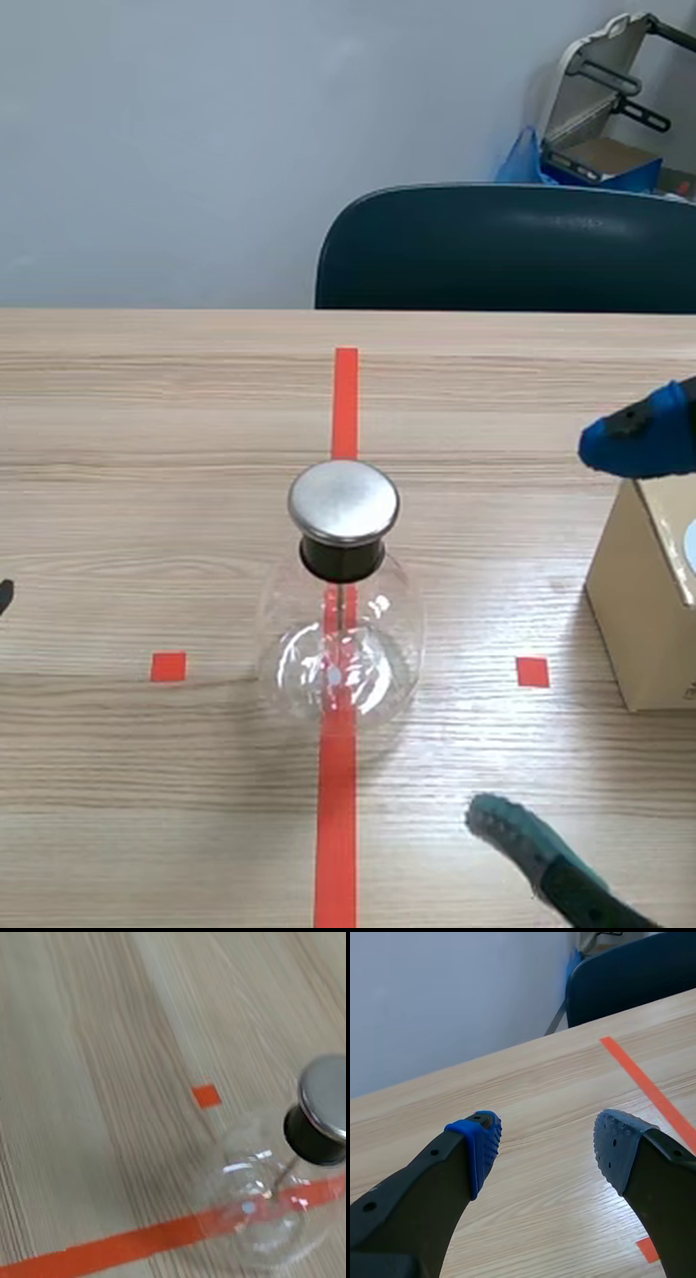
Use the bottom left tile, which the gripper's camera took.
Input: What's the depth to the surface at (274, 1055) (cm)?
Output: 46.3
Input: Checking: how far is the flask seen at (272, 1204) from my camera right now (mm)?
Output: 377
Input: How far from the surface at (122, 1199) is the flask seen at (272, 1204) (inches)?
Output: 4.3
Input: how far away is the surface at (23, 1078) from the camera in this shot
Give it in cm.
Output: 40.5
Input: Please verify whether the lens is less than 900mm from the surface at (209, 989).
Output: yes
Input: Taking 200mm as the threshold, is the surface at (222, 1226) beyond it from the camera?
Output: yes
